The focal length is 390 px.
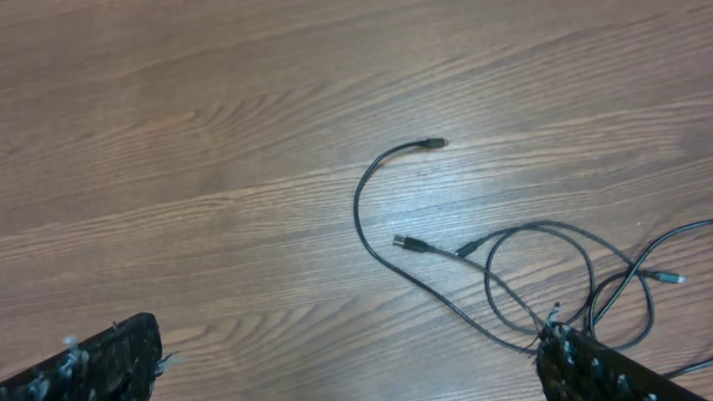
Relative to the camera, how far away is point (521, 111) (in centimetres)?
49.4

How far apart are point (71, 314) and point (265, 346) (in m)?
0.26

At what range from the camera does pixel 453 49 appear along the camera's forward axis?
20.46 inches

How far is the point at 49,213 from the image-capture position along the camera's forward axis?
0.52 meters

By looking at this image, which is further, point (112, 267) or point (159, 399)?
point (112, 267)

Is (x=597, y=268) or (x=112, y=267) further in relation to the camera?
(x=112, y=267)

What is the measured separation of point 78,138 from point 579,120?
2.192 ft

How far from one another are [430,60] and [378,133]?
0.408ft

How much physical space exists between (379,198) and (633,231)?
0.986 feet

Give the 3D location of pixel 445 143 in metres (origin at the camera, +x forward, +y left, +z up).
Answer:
(0.492, -0.112, 0.073)

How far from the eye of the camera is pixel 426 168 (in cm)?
48.9

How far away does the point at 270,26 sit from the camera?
21.60 inches

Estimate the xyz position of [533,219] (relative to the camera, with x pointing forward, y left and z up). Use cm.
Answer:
(46.5, -21.2, -2.3)

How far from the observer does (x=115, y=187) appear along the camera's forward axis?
1.691 ft

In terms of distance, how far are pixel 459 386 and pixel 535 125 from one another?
0.33 metres

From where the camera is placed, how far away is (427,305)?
0.45 m

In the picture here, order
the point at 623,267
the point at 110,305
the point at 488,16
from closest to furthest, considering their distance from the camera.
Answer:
the point at 623,267 → the point at 110,305 → the point at 488,16

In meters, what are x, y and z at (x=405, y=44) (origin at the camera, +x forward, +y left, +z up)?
(0.526, -0.066, 0.211)

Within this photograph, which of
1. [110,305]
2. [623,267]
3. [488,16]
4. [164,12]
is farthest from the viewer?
[164,12]

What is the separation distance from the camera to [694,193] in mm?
457

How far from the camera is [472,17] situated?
0.53 m

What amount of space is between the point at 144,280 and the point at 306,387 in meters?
0.24

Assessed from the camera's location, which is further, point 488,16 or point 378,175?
point 488,16
